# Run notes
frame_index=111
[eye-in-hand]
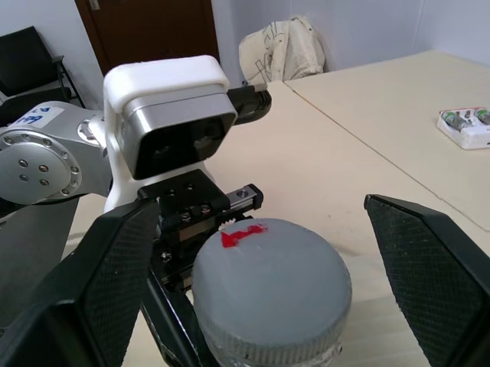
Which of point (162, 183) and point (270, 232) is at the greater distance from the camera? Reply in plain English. point (162, 183)
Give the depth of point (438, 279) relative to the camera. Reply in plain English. Point (438, 279) sits about 6.7 centimetres away.
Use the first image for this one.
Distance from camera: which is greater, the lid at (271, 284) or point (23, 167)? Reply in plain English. Looks like point (23, 167).
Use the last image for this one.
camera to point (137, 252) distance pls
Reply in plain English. Point (137, 252) sits about 7.8 centimetres away.
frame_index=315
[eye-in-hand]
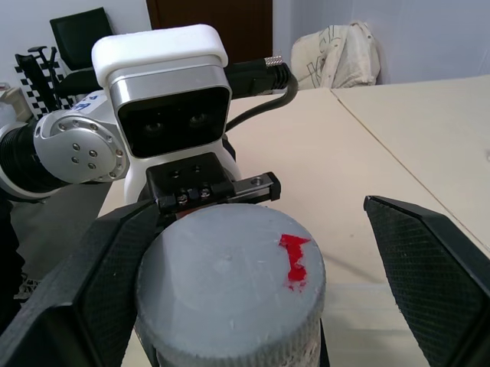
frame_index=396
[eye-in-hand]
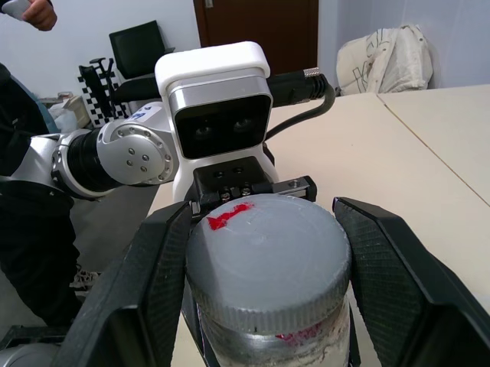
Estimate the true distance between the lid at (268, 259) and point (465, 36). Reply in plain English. Close to 113.4 centimetres.
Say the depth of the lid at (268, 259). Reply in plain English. I'd estimate 8.1 centimetres.
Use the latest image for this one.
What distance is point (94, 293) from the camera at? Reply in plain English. Approximately 6.0 centimetres.
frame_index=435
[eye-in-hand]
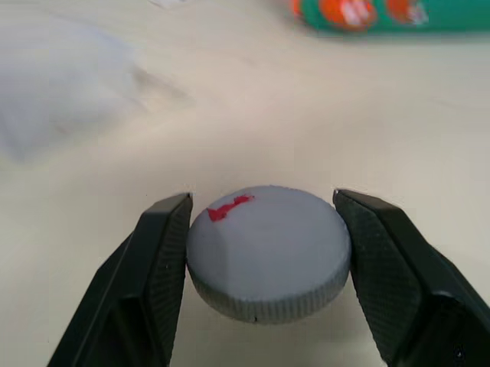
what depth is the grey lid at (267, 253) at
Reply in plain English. 7.7 centimetres.
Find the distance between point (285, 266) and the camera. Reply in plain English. That's 7.4 centimetres.
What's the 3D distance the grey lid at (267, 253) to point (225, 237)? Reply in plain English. ~1.3 centimetres
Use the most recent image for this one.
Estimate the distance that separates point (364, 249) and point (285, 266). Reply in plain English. I get 2.1 centimetres.
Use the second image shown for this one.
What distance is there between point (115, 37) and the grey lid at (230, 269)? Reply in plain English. Straight line: 8.9 centimetres.
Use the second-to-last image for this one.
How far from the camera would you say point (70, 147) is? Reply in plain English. Point (70, 147) sits about 26.4 centimetres away.
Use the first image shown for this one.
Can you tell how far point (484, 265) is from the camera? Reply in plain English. Point (484, 265) sits about 6.0 centimetres away.
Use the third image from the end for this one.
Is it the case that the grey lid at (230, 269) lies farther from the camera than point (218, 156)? No.
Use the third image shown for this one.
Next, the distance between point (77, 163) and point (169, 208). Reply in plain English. ~20.7 centimetres
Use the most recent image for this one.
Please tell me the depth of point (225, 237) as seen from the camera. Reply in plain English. Approximately 8.3 centimetres.
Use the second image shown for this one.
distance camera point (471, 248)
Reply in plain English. Somewhere near 6.4 centimetres.
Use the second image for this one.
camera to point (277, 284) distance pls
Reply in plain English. 7.1 centimetres.
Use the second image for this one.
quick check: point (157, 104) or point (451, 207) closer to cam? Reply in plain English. I'd say point (157, 104).
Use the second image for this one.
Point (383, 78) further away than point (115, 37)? Yes.
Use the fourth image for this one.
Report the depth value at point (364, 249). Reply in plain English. Close to 7.6 centimetres.
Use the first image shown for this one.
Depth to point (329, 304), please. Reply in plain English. Somewhere near 7.5 centimetres.
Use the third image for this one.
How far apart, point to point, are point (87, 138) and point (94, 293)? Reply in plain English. Somewhere around 22.9 centimetres.
